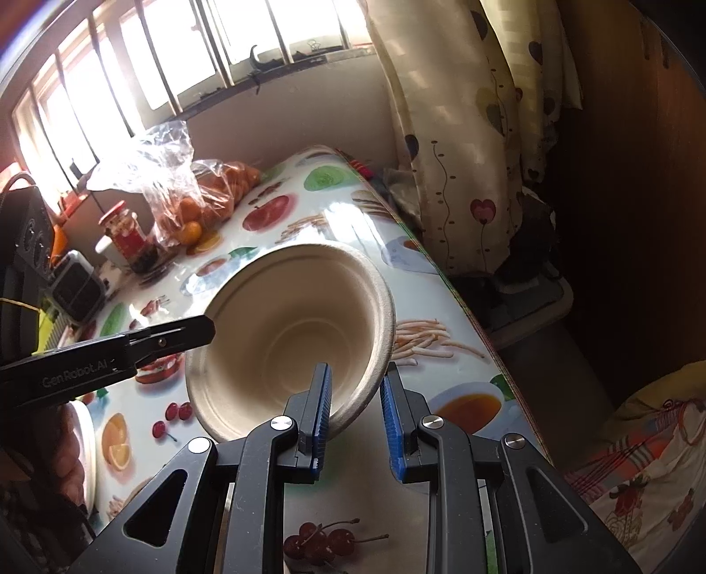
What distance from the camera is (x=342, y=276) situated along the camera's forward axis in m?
0.167

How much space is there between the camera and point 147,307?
31.9 centimetres

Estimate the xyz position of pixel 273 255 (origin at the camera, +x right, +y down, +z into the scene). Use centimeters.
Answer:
(-5.4, -3.1, 18.2)

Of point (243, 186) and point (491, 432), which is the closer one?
point (491, 432)

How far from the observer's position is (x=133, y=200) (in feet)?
1.552

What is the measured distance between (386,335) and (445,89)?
1.215 feet

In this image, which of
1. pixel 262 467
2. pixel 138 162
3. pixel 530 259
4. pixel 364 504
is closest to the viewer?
pixel 262 467

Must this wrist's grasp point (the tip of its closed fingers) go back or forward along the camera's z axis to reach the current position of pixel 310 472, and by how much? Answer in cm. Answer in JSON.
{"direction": "back", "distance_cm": 6.3}

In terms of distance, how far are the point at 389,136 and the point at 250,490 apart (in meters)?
0.706

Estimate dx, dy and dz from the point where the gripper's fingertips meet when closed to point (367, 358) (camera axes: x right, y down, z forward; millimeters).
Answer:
(8, -4, 23)

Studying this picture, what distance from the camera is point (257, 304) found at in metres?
0.189

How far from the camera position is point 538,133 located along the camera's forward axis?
477mm

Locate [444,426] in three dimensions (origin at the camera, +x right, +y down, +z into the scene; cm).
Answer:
(2.9, 4.0, 7.6)

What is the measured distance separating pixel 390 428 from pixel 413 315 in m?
0.126

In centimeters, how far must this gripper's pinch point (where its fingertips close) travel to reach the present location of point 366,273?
5.4

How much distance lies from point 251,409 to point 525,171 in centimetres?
83.6

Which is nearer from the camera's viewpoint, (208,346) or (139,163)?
(208,346)

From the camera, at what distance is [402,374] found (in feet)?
0.579

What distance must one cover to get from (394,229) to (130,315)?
0.406 meters

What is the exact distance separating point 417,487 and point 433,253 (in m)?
0.390

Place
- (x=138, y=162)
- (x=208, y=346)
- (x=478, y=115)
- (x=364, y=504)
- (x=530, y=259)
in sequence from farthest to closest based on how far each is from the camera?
(x=530, y=259) → (x=138, y=162) → (x=478, y=115) → (x=208, y=346) → (x=364, y=504)

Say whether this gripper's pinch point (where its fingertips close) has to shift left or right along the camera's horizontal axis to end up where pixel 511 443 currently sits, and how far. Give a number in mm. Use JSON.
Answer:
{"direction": "right", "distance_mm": 48}

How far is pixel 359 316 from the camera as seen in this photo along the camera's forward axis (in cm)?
16.3

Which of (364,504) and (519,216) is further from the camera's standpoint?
(519,216)

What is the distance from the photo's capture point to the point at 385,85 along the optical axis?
48.5 cm

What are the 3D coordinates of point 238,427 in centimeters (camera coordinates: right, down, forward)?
(-6.1, 6.8, 12.6)

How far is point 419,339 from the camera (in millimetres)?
189
